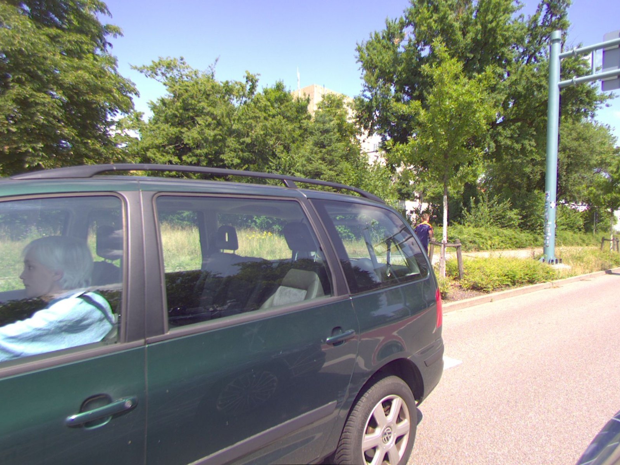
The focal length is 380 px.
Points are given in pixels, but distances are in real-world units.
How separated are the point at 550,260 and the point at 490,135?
42.4ft

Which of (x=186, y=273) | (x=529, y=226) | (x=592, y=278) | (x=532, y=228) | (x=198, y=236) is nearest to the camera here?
(x=198, y=236)

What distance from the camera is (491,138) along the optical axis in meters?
23.1

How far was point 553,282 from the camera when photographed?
34.3 ft

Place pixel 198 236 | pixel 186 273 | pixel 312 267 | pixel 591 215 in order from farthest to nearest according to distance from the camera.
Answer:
pixel 591 215
pixel 312 267
pixel 186 273
pixel 198 236

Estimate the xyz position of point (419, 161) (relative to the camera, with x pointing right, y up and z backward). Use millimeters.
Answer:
(2568, 1605, -9003)

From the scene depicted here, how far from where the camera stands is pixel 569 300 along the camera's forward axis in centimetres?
814

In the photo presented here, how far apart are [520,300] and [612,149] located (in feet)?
121

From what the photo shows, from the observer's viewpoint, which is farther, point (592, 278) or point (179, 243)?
point (592, 278)

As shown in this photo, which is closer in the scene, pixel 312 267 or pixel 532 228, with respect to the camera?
pixel 312 267

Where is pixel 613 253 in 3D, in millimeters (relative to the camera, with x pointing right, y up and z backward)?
(12687, -852, -15944)

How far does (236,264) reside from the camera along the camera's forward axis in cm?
337

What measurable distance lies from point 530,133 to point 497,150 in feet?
9.04

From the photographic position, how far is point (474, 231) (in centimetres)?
2126

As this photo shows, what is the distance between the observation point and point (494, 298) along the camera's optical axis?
324 inches

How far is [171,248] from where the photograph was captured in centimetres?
182

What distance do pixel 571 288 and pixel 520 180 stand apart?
31.1 metres

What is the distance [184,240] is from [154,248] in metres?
0.21

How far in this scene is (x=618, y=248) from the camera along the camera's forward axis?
17016mm

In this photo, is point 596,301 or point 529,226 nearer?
point 596,301

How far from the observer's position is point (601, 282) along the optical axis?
436 inches

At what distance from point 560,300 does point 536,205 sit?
19.1m

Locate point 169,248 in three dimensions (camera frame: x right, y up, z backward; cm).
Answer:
(-61, -7, -166)
